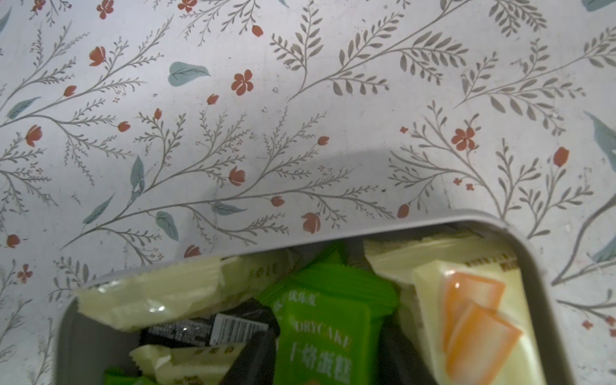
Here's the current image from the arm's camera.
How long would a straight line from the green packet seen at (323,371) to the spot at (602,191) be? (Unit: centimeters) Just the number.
15.7
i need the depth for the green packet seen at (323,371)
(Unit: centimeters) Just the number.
8.2
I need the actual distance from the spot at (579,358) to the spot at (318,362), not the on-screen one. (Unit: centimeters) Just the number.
12.9
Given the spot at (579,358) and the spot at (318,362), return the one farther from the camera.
spot at (579,358)
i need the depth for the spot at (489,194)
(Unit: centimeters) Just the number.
13.6
